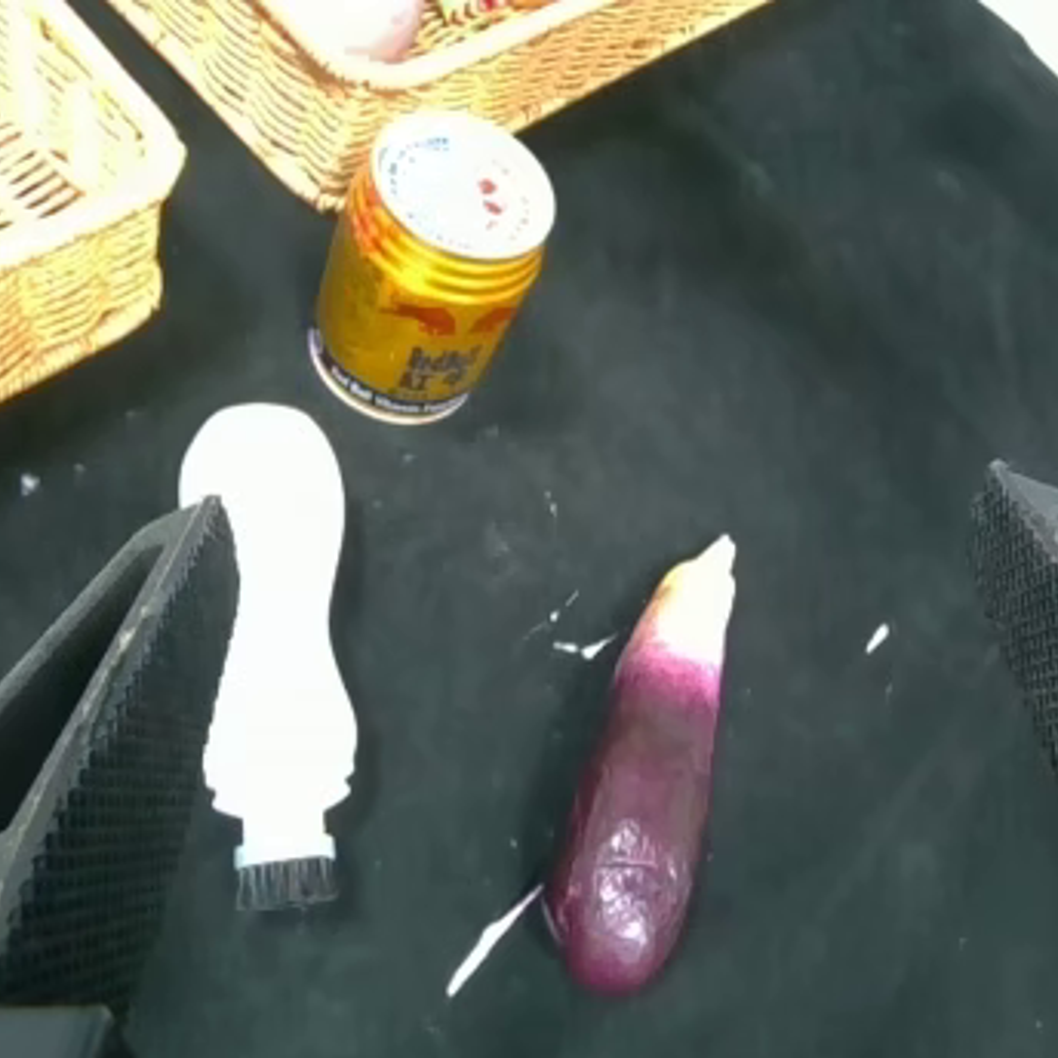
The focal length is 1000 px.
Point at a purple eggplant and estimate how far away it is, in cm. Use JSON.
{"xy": [653, 767], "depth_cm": 29.3}
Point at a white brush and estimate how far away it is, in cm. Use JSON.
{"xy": [272, 665], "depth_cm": 27.9}
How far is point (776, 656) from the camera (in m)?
0.373
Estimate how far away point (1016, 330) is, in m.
0.525
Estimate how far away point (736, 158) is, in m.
0.496
